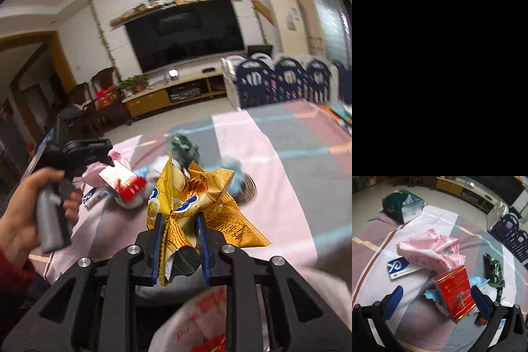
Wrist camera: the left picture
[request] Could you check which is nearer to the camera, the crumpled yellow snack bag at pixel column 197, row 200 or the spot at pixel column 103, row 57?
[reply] the crumpled yellow snack bag at pixel column 197, row 200
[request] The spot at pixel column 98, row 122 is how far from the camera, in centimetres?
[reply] 241.2cm
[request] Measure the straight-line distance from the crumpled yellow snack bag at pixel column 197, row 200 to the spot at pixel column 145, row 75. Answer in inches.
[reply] 104.7in
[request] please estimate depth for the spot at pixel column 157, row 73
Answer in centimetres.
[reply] 225.7cm
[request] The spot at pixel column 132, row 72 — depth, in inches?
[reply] 88.9in
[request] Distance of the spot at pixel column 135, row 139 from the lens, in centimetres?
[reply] 62.5cm
